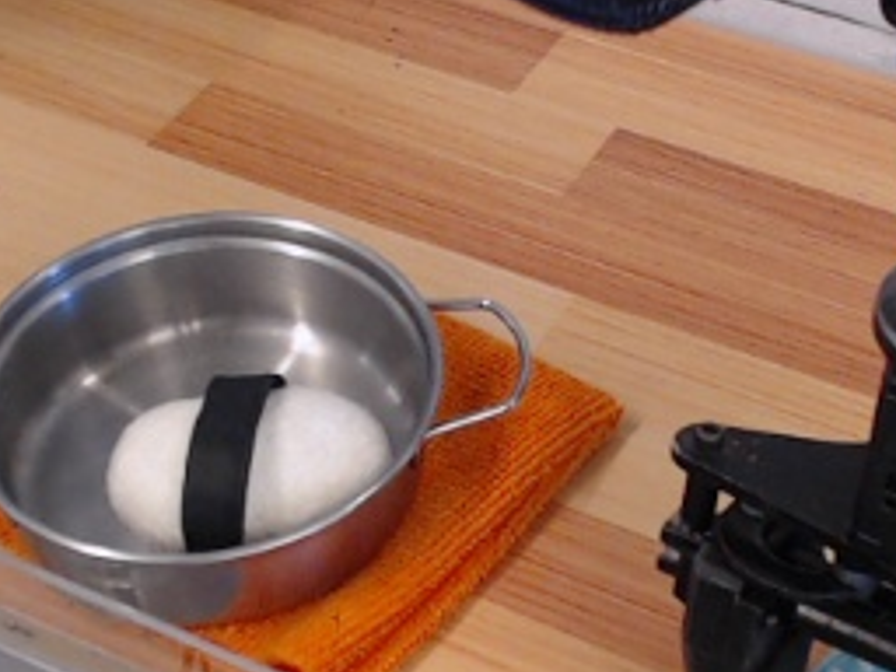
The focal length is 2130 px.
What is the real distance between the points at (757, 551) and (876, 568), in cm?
2.7
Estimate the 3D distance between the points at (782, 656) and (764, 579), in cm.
2.3
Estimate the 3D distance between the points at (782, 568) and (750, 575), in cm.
1.0
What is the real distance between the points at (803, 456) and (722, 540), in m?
0.020
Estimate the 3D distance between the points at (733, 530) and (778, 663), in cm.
3.1
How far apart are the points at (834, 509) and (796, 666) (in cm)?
4.9
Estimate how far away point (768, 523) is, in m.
0.376
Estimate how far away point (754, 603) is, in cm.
36.8
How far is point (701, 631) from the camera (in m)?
0.377
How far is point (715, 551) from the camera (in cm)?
37.3
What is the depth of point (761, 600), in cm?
36.9
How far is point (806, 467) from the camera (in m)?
0.372
